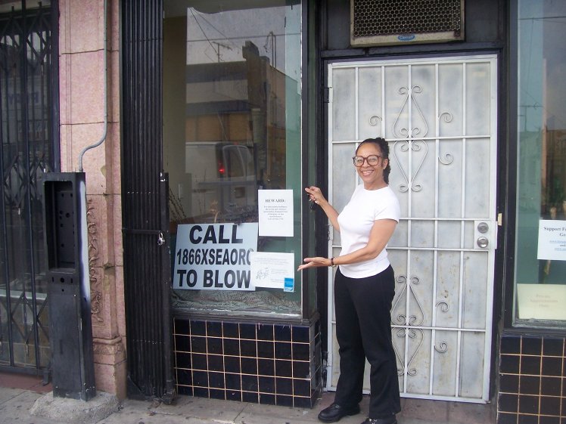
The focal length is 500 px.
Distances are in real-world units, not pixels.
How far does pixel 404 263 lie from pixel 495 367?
3.22ft

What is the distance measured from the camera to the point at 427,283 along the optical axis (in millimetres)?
3807

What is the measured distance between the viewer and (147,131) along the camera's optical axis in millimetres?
3938

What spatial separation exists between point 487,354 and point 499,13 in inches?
97.2

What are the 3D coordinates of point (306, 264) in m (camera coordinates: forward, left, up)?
(3.60, -0.17, -0.37)

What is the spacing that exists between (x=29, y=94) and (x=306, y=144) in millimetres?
2547

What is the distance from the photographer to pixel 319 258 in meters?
3.33

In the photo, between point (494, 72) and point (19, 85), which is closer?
point (494, 72)

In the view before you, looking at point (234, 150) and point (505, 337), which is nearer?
point (505, 337)

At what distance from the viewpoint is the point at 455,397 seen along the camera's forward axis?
3.82m

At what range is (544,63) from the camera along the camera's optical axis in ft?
11.3

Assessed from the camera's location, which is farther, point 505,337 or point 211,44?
point 211,44

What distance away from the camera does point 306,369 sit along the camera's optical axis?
12.4ft

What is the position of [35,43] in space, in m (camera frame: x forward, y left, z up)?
(4.36, 2.15, 1.46)

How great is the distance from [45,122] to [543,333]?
4.26 meters

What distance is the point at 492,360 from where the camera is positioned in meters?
3.72

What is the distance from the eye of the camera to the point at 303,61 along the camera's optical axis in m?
3.75

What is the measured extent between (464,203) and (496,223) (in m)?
0.26

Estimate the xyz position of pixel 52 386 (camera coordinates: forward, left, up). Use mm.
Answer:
(3943, 1805, -1369)

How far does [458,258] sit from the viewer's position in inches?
147

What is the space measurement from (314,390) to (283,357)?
1.16ft
